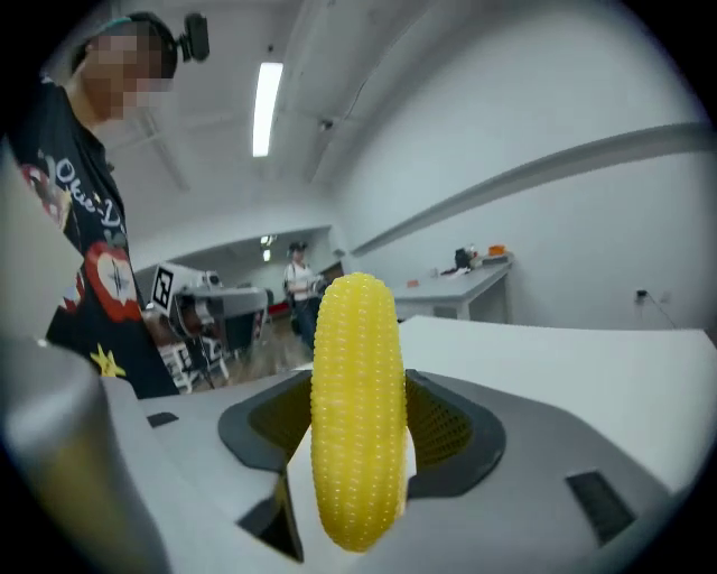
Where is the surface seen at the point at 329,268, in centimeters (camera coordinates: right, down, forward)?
(-77.5, -45.3, 442.5)

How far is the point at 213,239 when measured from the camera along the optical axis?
2303 mm

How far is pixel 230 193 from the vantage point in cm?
243.7

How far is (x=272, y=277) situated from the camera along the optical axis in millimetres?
4934

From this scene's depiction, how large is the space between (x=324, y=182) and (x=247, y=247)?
10.160 ft

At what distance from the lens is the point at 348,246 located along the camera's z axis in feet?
11.51

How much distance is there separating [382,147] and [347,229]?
168.9 centimetres

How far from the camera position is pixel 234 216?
2.49m

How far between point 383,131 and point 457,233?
5.713ft

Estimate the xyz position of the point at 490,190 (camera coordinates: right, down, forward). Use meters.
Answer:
(1.237, -0.904, 1.239)

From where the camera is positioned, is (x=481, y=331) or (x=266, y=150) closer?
(x=481, y=331)

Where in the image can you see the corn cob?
(356, 405)

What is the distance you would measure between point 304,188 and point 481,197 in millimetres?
3231

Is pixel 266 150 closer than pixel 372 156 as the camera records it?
Yes

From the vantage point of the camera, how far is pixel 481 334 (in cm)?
35.7

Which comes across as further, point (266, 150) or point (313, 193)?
point (313, 193)

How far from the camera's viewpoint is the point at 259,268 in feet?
15.52

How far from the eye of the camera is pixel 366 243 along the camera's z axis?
3.03 meters
